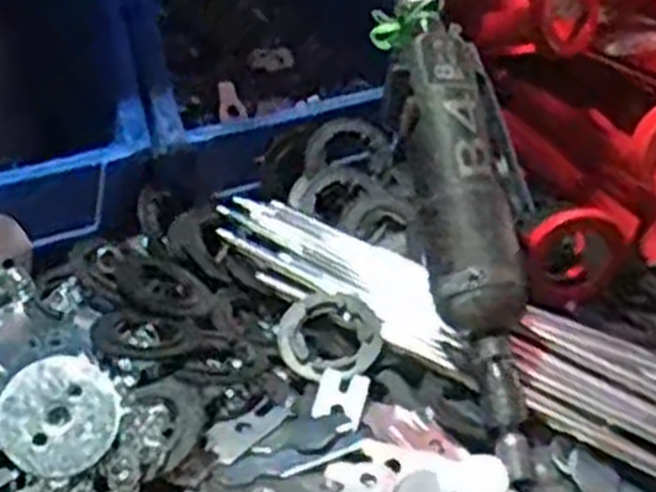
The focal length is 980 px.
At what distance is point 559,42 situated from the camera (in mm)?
603

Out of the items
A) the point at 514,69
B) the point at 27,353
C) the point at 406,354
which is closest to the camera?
the point at 27,353

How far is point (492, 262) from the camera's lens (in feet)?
1.381

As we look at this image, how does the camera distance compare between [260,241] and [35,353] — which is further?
[260,241]

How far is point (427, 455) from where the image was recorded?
0.411 meters

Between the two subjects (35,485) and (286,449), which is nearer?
(35,485)

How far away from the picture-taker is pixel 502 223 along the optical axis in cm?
43.1

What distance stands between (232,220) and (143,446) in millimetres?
164

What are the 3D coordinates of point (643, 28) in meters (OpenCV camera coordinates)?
(0.206, -0.142, 0.653)

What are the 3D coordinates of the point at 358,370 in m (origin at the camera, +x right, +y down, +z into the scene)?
(0.014, 0.057, 0.444)

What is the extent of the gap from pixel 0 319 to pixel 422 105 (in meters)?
0.217

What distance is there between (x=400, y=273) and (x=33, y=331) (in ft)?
0.585

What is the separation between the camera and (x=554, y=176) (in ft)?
1.951

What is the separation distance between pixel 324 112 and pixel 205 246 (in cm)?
11.1

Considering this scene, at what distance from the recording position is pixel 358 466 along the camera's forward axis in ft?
1.324

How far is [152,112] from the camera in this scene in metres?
0.486

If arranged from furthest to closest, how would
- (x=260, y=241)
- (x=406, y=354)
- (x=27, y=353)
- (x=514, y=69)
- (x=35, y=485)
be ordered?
(x=514, y=69), (x=260, y=241), (x=406, y=354), (x=27, y=353), (x=35, y=485)

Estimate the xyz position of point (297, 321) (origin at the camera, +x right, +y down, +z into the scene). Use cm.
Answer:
(-1.4, 3.5, 45.8)

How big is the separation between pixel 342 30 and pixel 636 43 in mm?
192

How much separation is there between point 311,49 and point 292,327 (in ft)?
0.850

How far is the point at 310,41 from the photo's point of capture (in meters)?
0.653

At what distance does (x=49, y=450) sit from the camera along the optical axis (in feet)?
1.217

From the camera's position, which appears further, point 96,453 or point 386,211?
point 386,211
